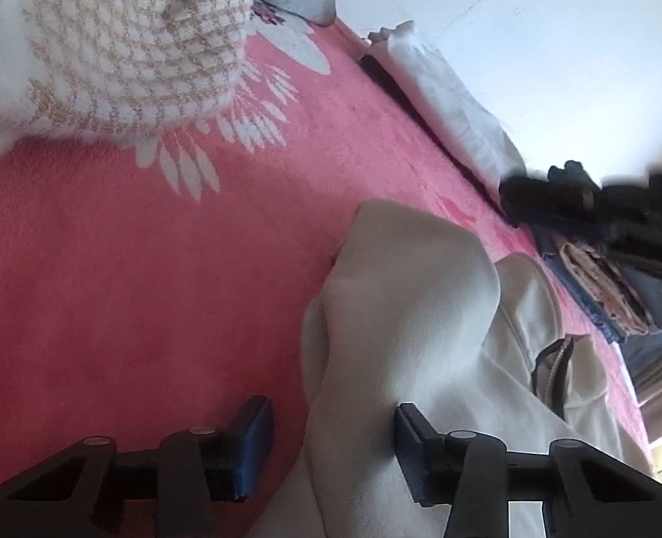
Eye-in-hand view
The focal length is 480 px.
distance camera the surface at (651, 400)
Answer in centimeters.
138.9 cm.

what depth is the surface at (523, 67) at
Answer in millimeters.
1314 mm.

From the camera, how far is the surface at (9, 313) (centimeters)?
10.8 cm.

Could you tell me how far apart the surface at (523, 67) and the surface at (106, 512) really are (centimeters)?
154.7 cm.

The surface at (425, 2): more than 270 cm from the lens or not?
No.

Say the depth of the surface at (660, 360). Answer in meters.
1.419 m.

